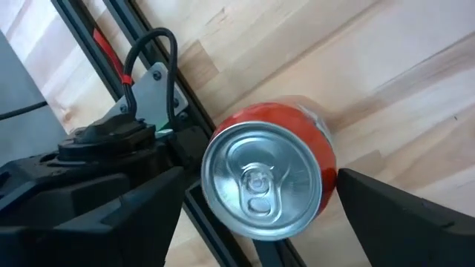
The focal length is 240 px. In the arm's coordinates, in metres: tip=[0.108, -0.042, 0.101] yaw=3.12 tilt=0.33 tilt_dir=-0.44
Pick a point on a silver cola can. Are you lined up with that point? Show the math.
Silver cola can: at (269, 165)
Going straight down, the gripper lands at: (261, 177)
Gap right in the image ≈ 0.005 m
Gap up in the image ≈ 0.010 m
Image right, in the arm's axes = (cos(yaw), sin(yaw)) = (cos(3.12), sin(3.12)) = (-1.000, 0.022)
Image up, in the arm's axes = (-sin(yaw), cos(yaw)) = (-0.022, -1.000)
Move = gap right × image right + gap up × image up = 0.005 × (-1.000, 0.022) + 0.010 × (-0.022, -1.000) = (-0.005, -0.010) m
Goal = tip + move = (0.108, -0.042) + (-0.005, -0.010) = (0.103, -0.052) m
Length of the move = √((-0.005)² + (-0.010)²) = 0.011 m
Lined up (within 0.02 m)? 0.011 < 0.02, so yes
